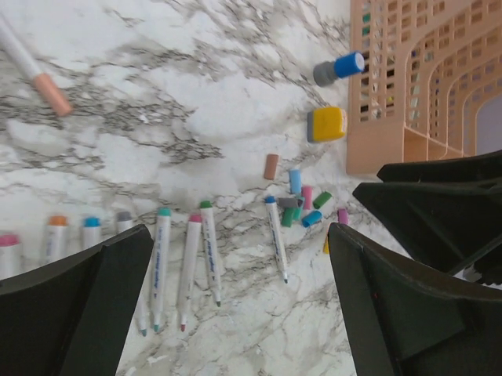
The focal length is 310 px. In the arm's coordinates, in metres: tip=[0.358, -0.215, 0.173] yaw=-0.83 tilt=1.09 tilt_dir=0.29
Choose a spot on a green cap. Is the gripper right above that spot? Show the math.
Green cap: at (165, 211)
Where the gripper would land: (130, 220)
Offset right in the image: about 0.028 m
Offset up in the image: about 0.007 m
Image right, in the arm's axes = (cos(yaw), sin(yaw)) = (cos(-0.83), sin(-0.83)) = (0.675, -0.738)
Image up, in the arm's axes = (-sin(yaw), cos(yaw)) = (0.738, 0.675)
Move = offset right * image right + offset up * image up = 0.028 * (0.675, -0.738) + 0.007 * (0.738, 0.675) = (0.024, -0.016) m
Goal = tip + move = (0.358, -0.215) + (0.024, -0.016) = (0.382, -0.231) m
Length of the move = sqrt(0.024^2 + (-0.016)^2) = 0.029 m
Lined up (within 0.02 m)? 0.029 >= 0.02, so no
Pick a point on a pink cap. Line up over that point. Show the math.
Pink cap: at (196, 217)
Where the gripper would land: (130, 220)
Offset right in the image: about 0.062 m
Offset up in the image: about 0.001 m
Image right, in the arm's axes = (cos(yaw), sin(yaw)) = (cos(-0.83), sin(-0.83)) = (0.675, -0.738)
Image up, in the arm's axes = (-sin(yaw), cos(yaw)) = (0.738, 0.675)
Move = offset right * image right + offset up * image up = 0.062 * (0.675, -0.738) + 0.001 * (0.738, 0.675) = (0.043, -0.045) m
Goal = tip + move = (0.358, -0.215) + (0.043, -0.045) = (0.401, -0.260) m
Length of the move = sqrt(0.043^2 + (-0.045)^2) = 0.062 m
Lined up before moving (within 0.02 m)? 0.062 >= 0.02, so no
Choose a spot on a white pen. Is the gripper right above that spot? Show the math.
White pen: at (271, 203)
Where the gripper would land: (130, 220)
Offset right in the image: about 0.164 m
Offset up in the image: about 0.016 m
Image right, in the arm's axes = (cos(yaw), sin(yaw)) = (cos(-0.83), sin(-0.83)) = (0.675, -0.738)
Image up, in the arm's axes = (-sin(yaw), cos(yaw)) = (0.738, 0.675)
Move = offset right * image right + offset up * image up = 0.164 * (0.675, -0.738) + 0.016 * (0.738, 0.675) = (0.123, -0.110) m
Goal = tip + move = (0.358, -0.215) + (0.123, -0.110) = (0.481, -0.325) m
Length of the move = sqrt(0.123^2 + (-0.110)^2) = 0.165 m
Lined up (within 0.02 m)? 0.165 >= 0.02, so no
